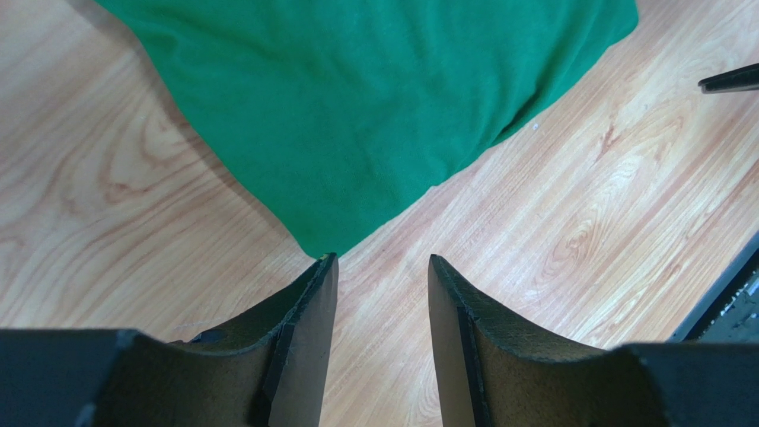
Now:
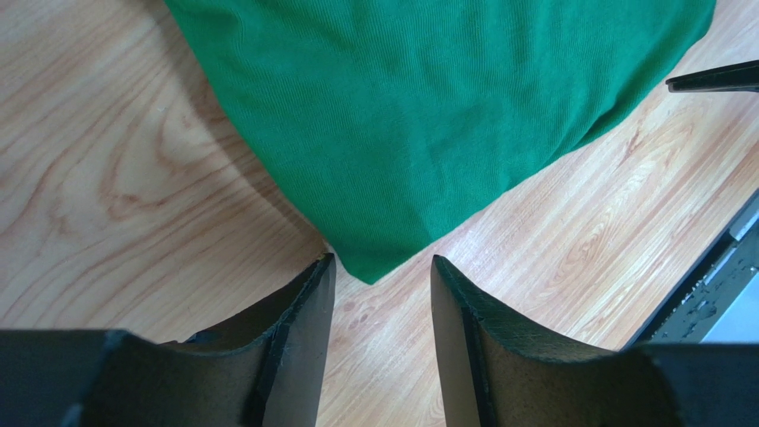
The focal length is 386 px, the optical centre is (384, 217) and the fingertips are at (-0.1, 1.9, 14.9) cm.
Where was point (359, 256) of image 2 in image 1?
[312, 236]
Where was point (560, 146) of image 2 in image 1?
[485, 130]
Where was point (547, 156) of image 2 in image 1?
[474, 140]
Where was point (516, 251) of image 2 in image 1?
[490, 244]
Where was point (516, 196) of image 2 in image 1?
[480, 189]
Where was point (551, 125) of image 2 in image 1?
[469, 110]
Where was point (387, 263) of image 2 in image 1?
[339, 243]
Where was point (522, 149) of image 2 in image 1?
[444, 133]
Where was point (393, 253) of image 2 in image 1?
[340, 233]
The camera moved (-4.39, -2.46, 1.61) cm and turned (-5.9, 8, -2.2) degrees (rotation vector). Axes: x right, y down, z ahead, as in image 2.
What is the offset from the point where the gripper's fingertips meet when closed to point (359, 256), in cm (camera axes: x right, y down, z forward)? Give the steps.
In image 1: (312, 236)
Lens distortion: small
Corrected for the turn = (312, 236) rotated by (5.9, -8, 2.2) degrees = (254, 192)
Disparity in x = 254 − 359 = -105 px
Pixels from centre = 254 − 384 = -130 px
Depth = (focal length × move right − pixels from centre × move ahead) / disparity = (386 × (-4.39) − (-130) × 1.61) / (-105) = (-1694.54 − (-209.3)) / (-105) = -1485.24 / (-105) = 14.1 cm
Right of the camera = (x − centre x) × depth / focal length = (359 − 384) × 14.1 / 386 = -0.9 cm
Down from the camera = (y − centre y) × depth / focal length = (256 − 217) × 14.1 / 386 = 1.4 cm
From the fingertips = (right, down, depth) − fingertips = (-0.9, 1.4, 14.1) − (-0.1, 1.9, 14.9) = (-0.8, -0.5, -0.8) cm
If I closed now, would that point be between the fingertips? yes
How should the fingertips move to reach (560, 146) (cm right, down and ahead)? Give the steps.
In image 1: (485, 130)
Lens distortion: small
Corrected for the turn = (485, 130) rotated by (5.9, -8, 2.2) degrees = (435, 93)
Disparity in x = 435 − 560 = -125 px
Pixels from centre = 435 − 384 = 51 px
Depth = (focal length × move right − pixels from centre × move ahead) / disparity = (386 × (-4.39) − 51 × 1.61) / (-125) = (-1694.54 − 82.11) / (-125) = -1776.65 / (-125) = 14.2 cm
Right of the camera = (x − centre x) × depth / focal length = (560 − 384) × 14.2 / 386 = 6.5 cm
Down from the camera = (y − centre y) × depth / focal length = (146 − 217) × 14.2 / 386 = -2.6 cm
From the fingertips = (right, down, depth) − fingertips = (6.5, -2.6, 14.2) − (-0.1, 1.9, 14.9) = (6.6, -4.5, -0.7) cm
If I closed now, would that point be between the fingertips? no
